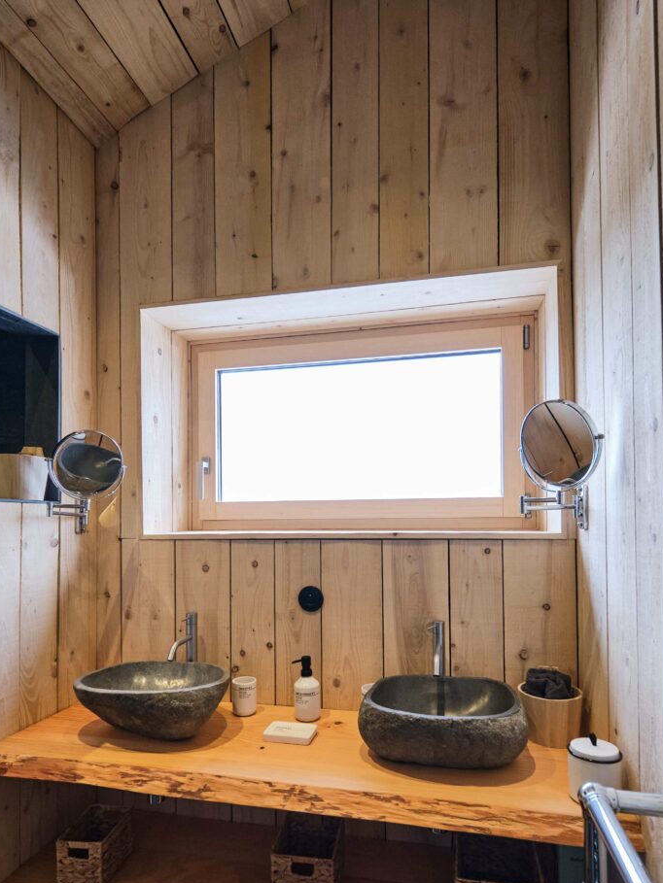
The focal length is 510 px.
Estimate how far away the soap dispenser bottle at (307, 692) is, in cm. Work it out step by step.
Opposite edges: (307, 655), (307, 722)
Real size ≈ 17.9 cm
Size in pixels = 722 - 655 = 67 px
Depth = focal length * real size / size in pixels = 510 * 17.9 / 67 = 136.3 cm
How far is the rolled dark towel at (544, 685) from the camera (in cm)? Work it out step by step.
Opposite edges: (520, 686), (575, 693)
Real size ≈ 13.6 cm
Size in pixels = sqrt((575 - 520)^2 + (693 - 686)^2) = 55 px
Depth = focal length * real size / size in pixels = 510 * 13.6 / 55 = 126.1 cm
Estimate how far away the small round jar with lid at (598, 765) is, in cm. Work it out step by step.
Opposite edges: (575, 737), (575, 798)
Real size ≈ 10.9 cm
Size in pixels = 798 - 737 = 61 px
Depth = focal length * real size / size in pixels = 510 * 10.9 / 61 = 91.1 cm
